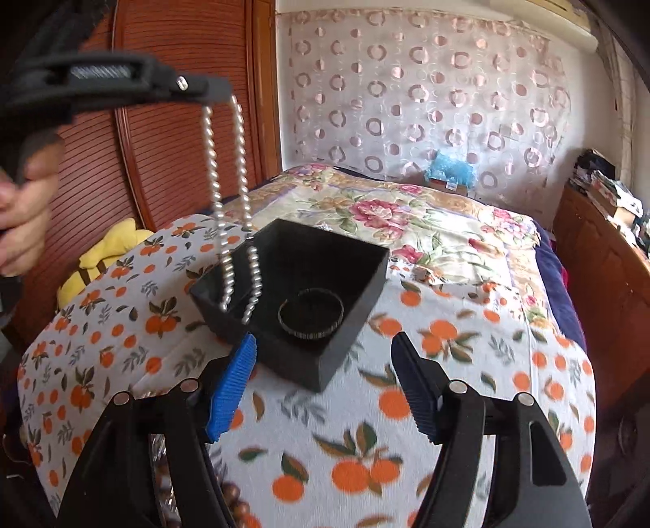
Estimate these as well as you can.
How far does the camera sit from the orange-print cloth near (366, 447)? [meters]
0.140 meters
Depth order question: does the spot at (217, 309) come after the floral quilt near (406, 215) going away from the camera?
nope
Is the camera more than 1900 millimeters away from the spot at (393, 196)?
nope
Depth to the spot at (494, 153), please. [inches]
53.4 inches
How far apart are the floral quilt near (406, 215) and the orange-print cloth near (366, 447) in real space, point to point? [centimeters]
97.9 centimeters
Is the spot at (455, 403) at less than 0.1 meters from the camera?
yep
